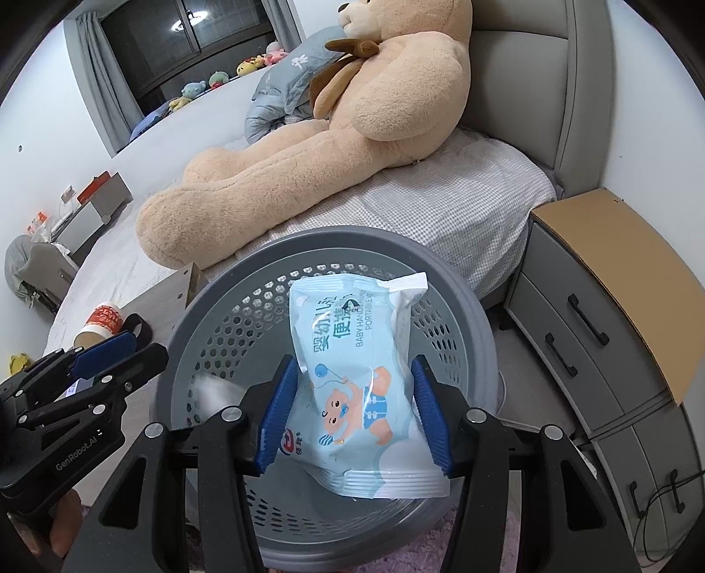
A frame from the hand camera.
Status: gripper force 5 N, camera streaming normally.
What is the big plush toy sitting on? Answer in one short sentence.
The big plush toy is sitting on the bed.
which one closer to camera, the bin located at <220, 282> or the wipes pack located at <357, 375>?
wipes pack
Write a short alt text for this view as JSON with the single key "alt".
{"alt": "A gripper holds a light blue packet with a cartoon baby over a grey perforated basket in a bedroom."}
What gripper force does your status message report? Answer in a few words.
5 N
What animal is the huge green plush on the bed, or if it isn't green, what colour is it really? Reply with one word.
Beige
